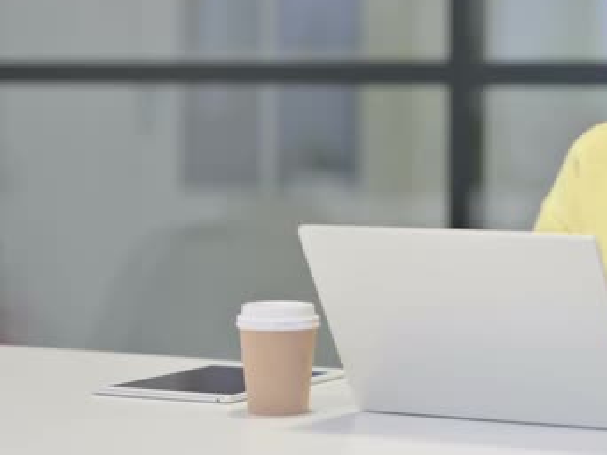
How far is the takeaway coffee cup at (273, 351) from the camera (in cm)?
309.2
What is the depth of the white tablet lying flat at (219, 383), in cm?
325.0
